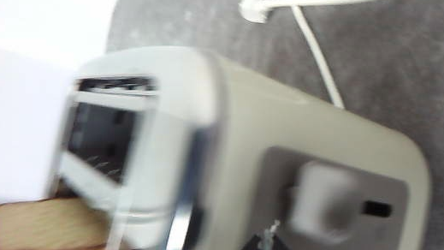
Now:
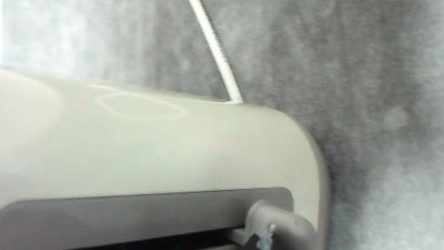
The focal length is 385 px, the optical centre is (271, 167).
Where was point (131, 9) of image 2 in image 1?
[247, 47]
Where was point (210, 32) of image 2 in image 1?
[325, 69]
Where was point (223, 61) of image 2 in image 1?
[334, 91]
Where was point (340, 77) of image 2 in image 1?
out of view
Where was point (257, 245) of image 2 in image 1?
on the gripper
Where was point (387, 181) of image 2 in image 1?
out of view
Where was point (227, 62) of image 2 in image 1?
[337, 92]
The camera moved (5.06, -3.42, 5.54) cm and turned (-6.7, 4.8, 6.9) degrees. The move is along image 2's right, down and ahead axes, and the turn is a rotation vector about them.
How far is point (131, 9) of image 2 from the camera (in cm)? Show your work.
Same point in image 1: (247, 47)
Lens distortion: small
Without the rotation = (247, 47) rotated by (6.7, -4.8, -6.9) degrees = (195, 0)
Shift in x = 195 - 131 = 64 px
Pixels from centre = 195 - 271 = -76 px
Depth = (focal length * move right - pixels from centre * move ahead) / shift = (385 * 5.06 - (-76) * 5.54) / 64 = (1948.1 - (-421.04)) / 64 = 2369.14 / 64 = 37.0 cm
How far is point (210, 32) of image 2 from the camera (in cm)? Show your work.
Same point in image 1: (325, 69)
Lens distortion: small
Without the rotation = (325, 69) rotated by (6.7, -4.8, -6.9) degrees = (279, 16)
Shift in x = 279 - 210 = 69 px
Pixels from centre = 279 - 271 = 8 px
Depth = (focal length * move right - pixels from centre * move ahead) / shift = (385 * 5.06 - 8 * 5.54) / 69 = (1948.1 - 44.32) / 69 = 1903.78 / 69 = 27.6 cm
